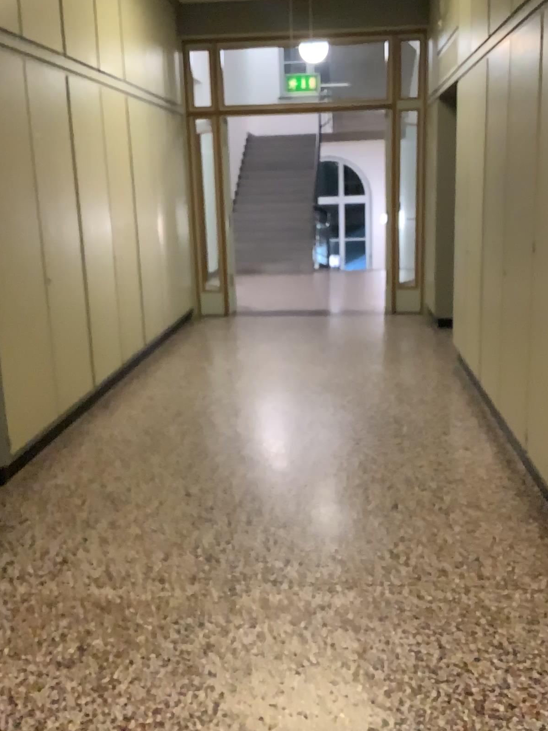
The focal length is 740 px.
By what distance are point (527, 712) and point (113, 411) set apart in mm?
3359

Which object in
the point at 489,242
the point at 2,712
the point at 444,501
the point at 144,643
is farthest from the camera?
the point at 489,242

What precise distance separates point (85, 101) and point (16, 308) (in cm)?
172

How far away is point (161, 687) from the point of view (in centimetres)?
228

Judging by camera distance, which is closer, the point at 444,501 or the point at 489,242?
the point at 444,501

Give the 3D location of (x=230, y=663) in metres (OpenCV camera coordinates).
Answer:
(-0.13, 0.93, 2.37)

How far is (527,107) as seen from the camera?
132 inches

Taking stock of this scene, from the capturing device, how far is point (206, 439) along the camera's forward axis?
4375mm

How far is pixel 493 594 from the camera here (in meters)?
2.69

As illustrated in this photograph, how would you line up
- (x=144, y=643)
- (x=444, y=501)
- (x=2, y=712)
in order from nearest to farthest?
(x=2, y=712) < (x=144, y=643) < (x=444, y=501)

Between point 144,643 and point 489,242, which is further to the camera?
point 489,242

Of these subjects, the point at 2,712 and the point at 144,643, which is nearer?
the point at 2,712

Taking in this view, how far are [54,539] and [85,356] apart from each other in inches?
72.6

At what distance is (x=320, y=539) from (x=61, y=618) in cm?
106

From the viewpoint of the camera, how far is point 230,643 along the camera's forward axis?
247 cm

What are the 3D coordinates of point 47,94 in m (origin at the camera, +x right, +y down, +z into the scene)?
(-1.30, -1.56, 4.22)

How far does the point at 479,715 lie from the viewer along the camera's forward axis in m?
2.12

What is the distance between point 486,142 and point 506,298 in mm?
1114

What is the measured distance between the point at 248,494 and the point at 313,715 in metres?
1.51

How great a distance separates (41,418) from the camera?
13.8 ft

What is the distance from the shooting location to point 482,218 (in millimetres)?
4500

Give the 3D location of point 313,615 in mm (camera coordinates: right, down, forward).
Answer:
(137, 859, 2605)

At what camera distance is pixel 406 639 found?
8.07 feet
